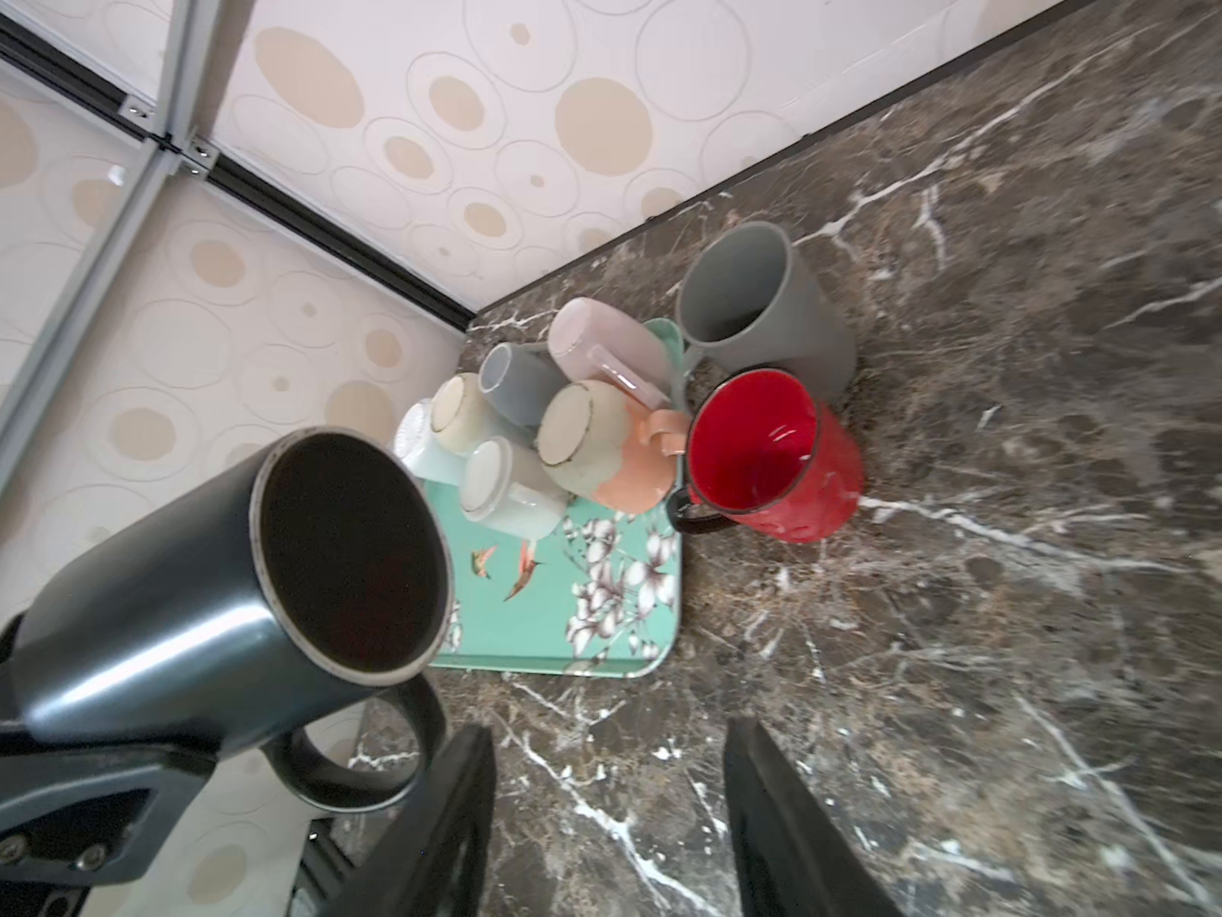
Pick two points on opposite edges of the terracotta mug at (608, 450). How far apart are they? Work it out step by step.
True size ≈ 8.2 cm
Edges: (589, 499), (630, 397)
Apparent size = √((630 − 589)² + (499 − 397)²) = 110 px
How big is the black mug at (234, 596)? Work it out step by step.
True size ≈ 11.3 cm
Edges: (76, 559), (438, 644)
Apparent size = √((438 − 76)² + (644 − 559)²) = 372 px
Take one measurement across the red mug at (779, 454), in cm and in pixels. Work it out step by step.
True size ≈ 10.6 cm
Edges: (685, 447), (861, 461)
Apparent size = √((861 − 685)² + (461 − 447)²) = 177 px
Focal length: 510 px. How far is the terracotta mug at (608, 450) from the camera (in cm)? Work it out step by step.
Distance = focal length × true size ÷ apparent size = 510 × 8.2 ÷ 110 = 38.0 cm
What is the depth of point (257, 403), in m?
0.687
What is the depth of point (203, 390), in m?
0.646
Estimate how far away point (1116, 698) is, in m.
0.229
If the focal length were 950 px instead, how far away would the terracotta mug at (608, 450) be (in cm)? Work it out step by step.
Distance = focal length × true size ÷ apparent size = 950 × 8.2 ÷ 110 = 70.8 cm
